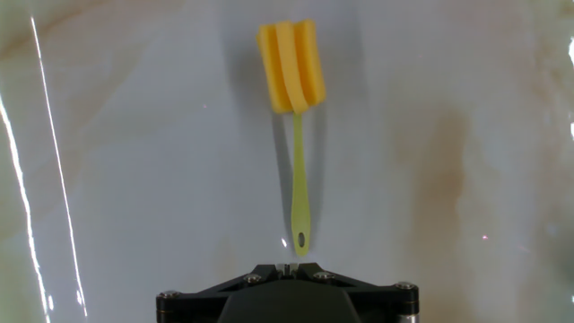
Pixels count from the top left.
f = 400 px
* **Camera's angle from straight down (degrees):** 1
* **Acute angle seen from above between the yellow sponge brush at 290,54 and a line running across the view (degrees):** 80
